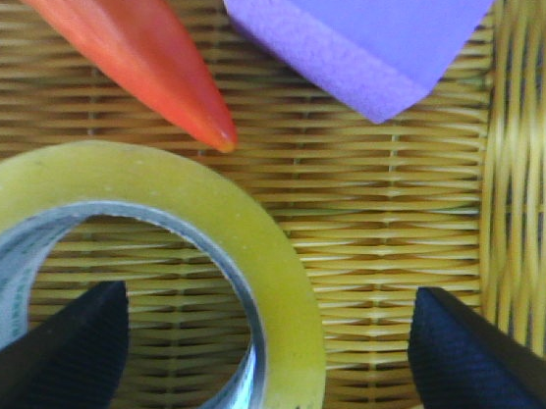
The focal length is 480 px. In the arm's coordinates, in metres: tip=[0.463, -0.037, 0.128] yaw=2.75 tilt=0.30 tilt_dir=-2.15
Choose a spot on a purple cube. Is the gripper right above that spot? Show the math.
Purple cube: pixel (373, 36)
Spot straight below the gripper: (282, 324)
Offset right in the picture ≈ 0.021 m
Offset up in the picture ≈ 0.069 m
Picture right, in the arm's axes = (cos(yaw), sin(yaw)) = (cos(2.75), sin(2.75)) = (-0.924, 0.382)
Picture up, in the arm's axes = (-sin(yaw), cos(yaw)) = (-0.382, -0.924)
Move = offset right * picture right + offset up * picture up = 0.021 * (-0.924, 0.382) + 0.069 * (-0.382, -0.924) = (-0.046, -0.056) m
Target = tip + move = (0.463, -0.037) + (-0.046, -0.056) = (0.417, -0.093) m
Length of the move = sqrt((-0.046)^2 + (-0.056)^2) = 0.072 m
Lined up (within 0.02 m)? 0.072 >= 0.02, so no
